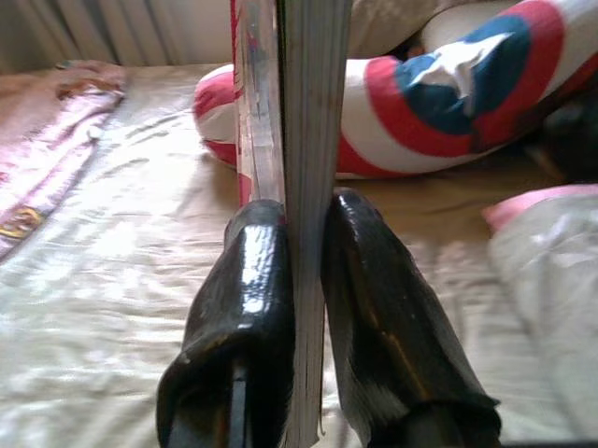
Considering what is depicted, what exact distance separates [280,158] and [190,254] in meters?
0.580

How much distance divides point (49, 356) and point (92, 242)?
229mm

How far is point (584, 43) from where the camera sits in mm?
584

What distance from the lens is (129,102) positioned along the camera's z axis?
1.160 metres

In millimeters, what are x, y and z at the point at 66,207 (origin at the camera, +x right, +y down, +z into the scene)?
(-461, -22, 752)

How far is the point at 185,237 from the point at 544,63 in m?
0.661

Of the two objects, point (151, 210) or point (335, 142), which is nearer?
point (335, 142)

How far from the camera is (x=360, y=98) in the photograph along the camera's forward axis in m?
0.626

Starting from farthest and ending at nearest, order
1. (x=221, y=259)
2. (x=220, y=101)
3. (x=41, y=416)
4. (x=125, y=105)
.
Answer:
1. (x=125, y=105)
2. (x=220, y=101)
3. (x=41, y=416)
4. (x=221, y=259)

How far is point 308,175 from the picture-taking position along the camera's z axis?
0.260 feet

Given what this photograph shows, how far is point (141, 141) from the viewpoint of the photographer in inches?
37.61

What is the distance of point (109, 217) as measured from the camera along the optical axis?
720mm

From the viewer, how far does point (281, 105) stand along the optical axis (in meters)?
0.073

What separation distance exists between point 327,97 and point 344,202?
2.2 centimetres

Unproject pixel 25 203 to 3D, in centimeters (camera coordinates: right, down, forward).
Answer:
(-52.4, -3.1, 72.4)

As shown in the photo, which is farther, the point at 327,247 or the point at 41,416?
the point at 41,416

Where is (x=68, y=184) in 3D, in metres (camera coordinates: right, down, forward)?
(-0.485, -0.074, 0.798)

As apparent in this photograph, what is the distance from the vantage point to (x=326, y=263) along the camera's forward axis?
0.084m

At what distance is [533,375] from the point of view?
41.8cm

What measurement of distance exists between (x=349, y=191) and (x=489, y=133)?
653 millimetres

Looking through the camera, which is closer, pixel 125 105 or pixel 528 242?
pixel 528 242

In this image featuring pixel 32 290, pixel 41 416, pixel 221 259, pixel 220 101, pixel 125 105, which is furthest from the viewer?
pixel 125 105
